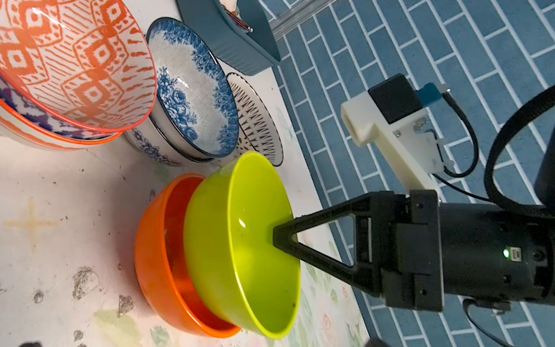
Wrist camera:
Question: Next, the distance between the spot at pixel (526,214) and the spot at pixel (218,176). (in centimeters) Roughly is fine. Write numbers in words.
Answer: Eighteen centimetres

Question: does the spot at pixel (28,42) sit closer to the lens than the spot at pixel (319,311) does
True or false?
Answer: True

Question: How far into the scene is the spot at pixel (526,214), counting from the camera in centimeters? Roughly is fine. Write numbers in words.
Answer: Twenty-three centimetres

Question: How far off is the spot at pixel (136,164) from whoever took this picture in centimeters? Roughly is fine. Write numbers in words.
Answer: Twenty-seven centimetres

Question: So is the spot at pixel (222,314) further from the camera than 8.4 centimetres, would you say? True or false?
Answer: True

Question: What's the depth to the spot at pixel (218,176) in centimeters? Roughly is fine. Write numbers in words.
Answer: Twenty-one centimetres

